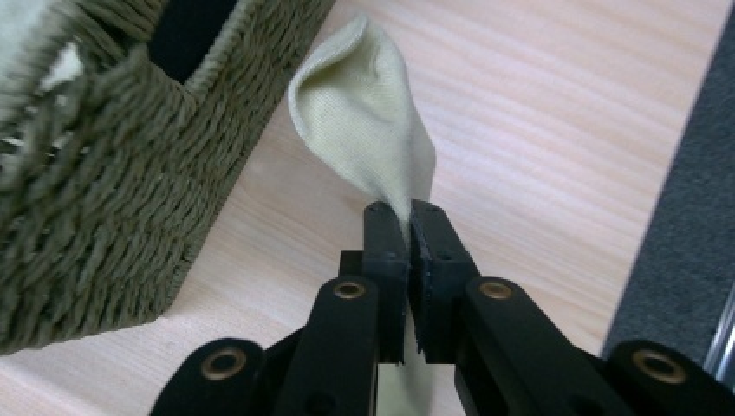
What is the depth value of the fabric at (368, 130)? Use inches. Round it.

5

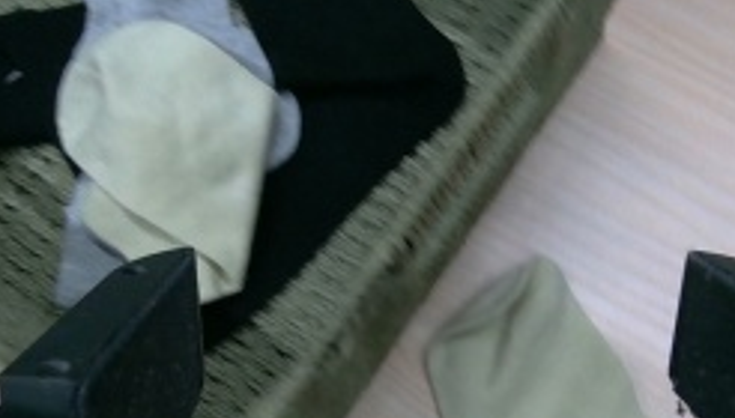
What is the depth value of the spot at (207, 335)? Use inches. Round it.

11

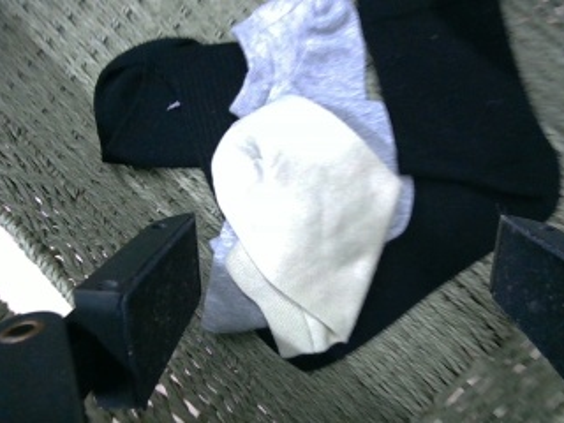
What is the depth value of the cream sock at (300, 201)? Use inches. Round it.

7

